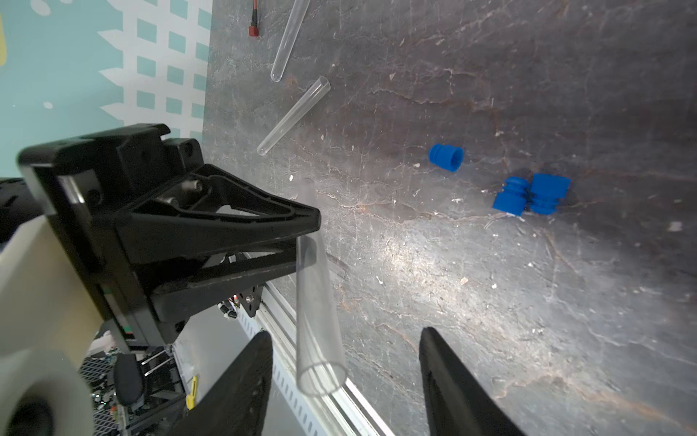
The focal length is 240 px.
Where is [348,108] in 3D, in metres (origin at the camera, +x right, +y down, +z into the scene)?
(0.006, -0.096, 0.245)

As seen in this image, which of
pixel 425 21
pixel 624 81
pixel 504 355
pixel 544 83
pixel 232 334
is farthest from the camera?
pixel 232 334

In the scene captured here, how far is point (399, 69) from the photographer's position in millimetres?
205

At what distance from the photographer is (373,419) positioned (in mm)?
245

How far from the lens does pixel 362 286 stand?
24.4cm

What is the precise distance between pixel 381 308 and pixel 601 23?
0.23 metres

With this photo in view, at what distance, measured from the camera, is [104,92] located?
466mm

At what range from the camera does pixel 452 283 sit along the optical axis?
7.24 inches

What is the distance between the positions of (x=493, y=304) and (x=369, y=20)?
0.794ft

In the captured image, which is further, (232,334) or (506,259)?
(232,334)

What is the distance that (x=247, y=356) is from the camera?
82mm

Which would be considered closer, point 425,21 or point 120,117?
point 425,21

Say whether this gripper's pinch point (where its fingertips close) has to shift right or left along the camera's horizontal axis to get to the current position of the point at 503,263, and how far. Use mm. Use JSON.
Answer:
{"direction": "right", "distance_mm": 105}

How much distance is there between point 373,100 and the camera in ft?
0.73

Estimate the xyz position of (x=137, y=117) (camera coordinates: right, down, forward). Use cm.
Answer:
(-43.3, -18.4, 51.3)

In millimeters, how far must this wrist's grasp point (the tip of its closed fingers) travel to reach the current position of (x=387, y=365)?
163

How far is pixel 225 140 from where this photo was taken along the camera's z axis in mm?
452

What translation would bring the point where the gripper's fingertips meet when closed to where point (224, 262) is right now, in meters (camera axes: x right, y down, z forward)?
(-0.064, -0.025, 0.036)

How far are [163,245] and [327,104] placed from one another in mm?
210

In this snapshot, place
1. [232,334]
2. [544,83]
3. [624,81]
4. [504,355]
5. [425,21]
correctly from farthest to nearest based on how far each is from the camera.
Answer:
[232,334] > [425,21] > [504,355] > [544,83] > [624,81]

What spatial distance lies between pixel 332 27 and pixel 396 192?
0.18 metres

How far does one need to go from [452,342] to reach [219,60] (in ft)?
1.79

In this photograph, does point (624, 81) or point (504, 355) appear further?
point (504, 355)

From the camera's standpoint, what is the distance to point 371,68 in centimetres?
22.4

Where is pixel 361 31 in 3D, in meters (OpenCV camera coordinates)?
(0.018, -0.157, 0.229)

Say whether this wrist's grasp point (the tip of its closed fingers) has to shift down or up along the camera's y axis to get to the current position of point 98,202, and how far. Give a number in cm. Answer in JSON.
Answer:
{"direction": "up", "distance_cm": 5.4}

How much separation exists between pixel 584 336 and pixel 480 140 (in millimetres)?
122
